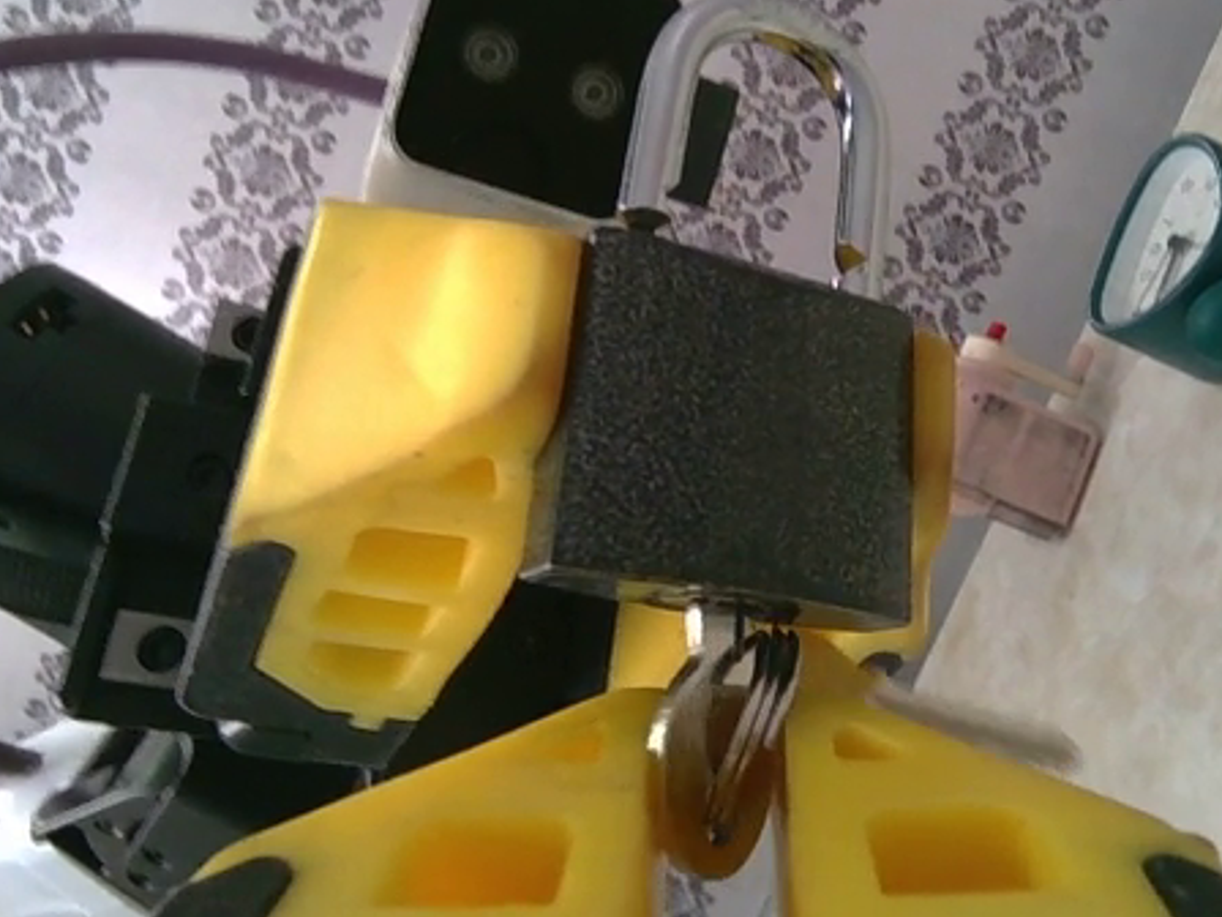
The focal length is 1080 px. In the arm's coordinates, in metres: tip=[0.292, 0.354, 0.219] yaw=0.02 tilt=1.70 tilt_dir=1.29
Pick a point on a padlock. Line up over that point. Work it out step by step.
Padlock: pixel (724, 424)
Going straight down, the gripper lands at: (719, 744)
Gap right in the image ≈ 0.027 m
Gap up in the image ≈ -0.006 m (as if seen from straight overhead; perspective puts the point's pixel above the landing spot)
Image right, in the arm's axes = (cos(yaw), sin(yaw)) = (cos(0.02), sin(0.02)) = (1.000, 0.020)
Image up, in the arm's axes = (-sin(yaw), cos(yaw)) = (-0.020, 1.000)
Move = gap right × image right + gap up × image up = 0.027 × (1.000, 0.020) + (-0.006) × (-0.020, 1.000) = (0.027, -0.005) m
New position = tip + move = (0.292, 0.354) + (0.027, -0.005) = (0.319, 0.349) m
Length of the move = √(0.027² + (-0.005)²) = 0.027 m
Lined up to begin with (within 0.02 m)? 0.027 ≥ 0.02, so no
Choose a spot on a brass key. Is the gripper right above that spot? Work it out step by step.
Brass key: pixel (718, 768)
Going straight down, the gripper lands at: (719, 744)
Gap right in the image ≈ 0.003 m
Gap up in the image ≈ -0.010 m
Image right, in the arm's axes = (cos(yaw), sin(yaw)) = (cos(0.02), sin(0.02)) = (1.000, 0.020)
Image up, in the arm's axes = (-sin(yaw), cos(yaw)) = (-0.020, 1.000)
Move = gap right × image right + gap up × image up = 0.003 × (1.000, 0.020) + (-0.010) × (-0.020, 1.000) = (0.003, -0.010) m
New position = tip + move = (0.292, 0.354) + (0.003, -0.010) = (0.295, 0.344) m
Length of the move = √(0.003² + (-0.010)²) = 0.010 m
Lined up (within 0.02 m)? 0.010 < 0.02, so yes
